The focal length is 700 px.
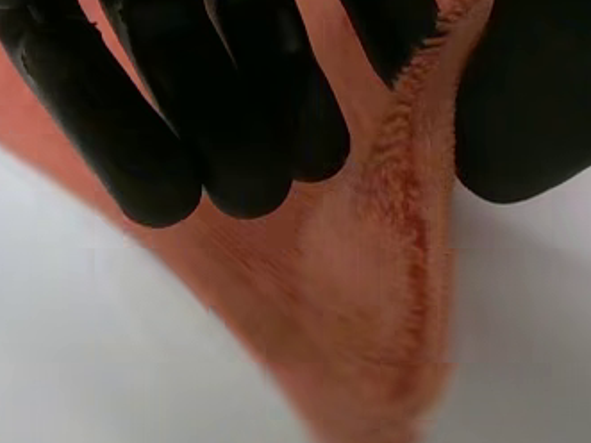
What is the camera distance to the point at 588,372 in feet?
0.64

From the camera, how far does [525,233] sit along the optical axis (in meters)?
0.21

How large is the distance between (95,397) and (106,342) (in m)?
0.02

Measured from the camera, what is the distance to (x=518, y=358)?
0.20m

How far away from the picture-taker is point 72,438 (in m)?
0.27

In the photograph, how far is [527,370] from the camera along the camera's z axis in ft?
0.66

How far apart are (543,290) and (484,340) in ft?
0.07

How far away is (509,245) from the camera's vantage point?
0.21 metres

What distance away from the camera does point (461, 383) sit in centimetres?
20.7

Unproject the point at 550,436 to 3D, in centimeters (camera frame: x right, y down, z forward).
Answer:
(7.3, 6.1, 19.6)

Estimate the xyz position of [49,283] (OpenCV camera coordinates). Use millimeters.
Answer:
(-98, 25, 283)

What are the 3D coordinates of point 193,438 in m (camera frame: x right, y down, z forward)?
(-0.035, 0.076, 0.247)

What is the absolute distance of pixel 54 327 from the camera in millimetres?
278

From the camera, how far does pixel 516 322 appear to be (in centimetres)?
20.4

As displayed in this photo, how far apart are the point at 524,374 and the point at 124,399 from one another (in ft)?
0.47
